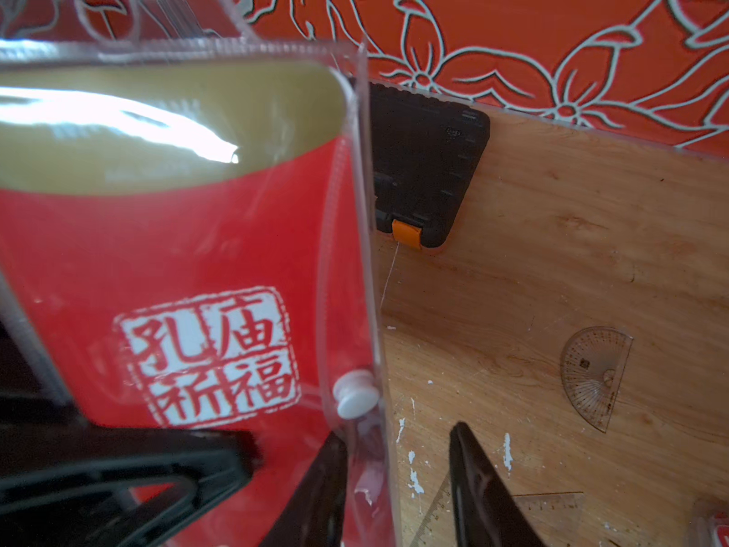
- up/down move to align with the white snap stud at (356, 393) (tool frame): Up: 2 centimetres.
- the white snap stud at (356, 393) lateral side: Left.
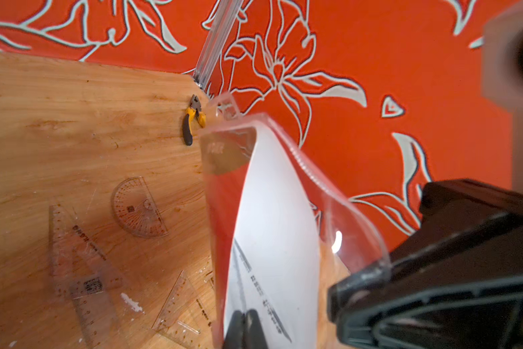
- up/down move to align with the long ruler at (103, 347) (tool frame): Down: 13 centimetres.
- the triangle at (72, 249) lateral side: Left.
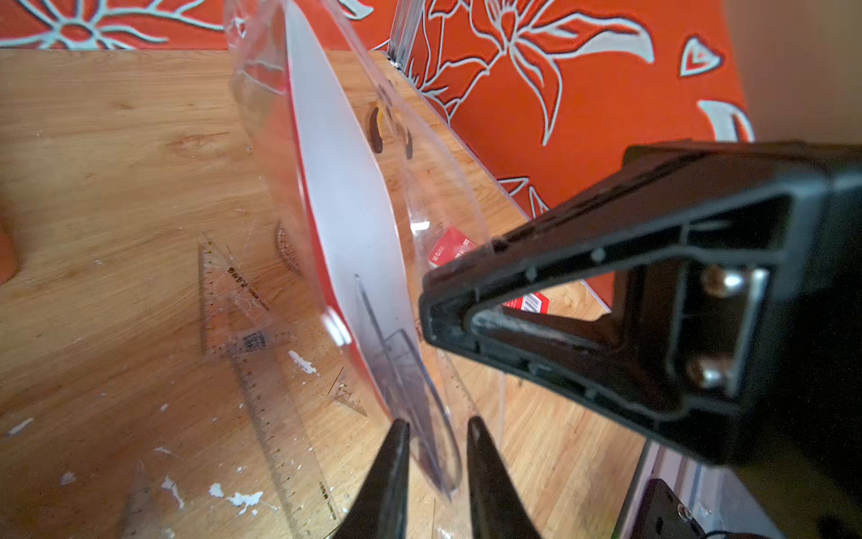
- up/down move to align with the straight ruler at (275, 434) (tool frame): Down: 13 centimetres.
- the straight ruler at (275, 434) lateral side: Left.
